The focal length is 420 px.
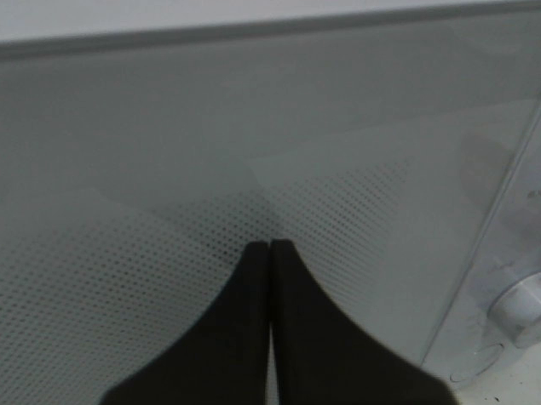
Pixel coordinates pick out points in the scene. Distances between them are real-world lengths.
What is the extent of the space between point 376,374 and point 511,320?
0.266 metres

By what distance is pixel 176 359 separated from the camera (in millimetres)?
66

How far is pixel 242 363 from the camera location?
65 millimetres

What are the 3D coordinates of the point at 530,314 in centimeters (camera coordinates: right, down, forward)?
(16.5, 7.1, 27.3)

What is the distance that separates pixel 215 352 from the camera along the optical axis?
0.225 feet

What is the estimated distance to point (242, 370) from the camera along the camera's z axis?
0.063 meters

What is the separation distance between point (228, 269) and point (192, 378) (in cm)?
7.4

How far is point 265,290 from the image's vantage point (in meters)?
0.093

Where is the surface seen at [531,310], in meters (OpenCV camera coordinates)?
(0.166, 0.069, 0.273)

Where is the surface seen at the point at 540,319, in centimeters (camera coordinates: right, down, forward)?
(17.1, 7.4, 27.3)

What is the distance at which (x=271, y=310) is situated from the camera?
0.104 metres

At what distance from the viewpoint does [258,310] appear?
8.4 cm

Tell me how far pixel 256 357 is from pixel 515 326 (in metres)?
0.269

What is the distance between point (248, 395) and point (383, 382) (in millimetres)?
18

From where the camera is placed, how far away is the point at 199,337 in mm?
74

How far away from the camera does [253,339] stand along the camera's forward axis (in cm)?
7.3
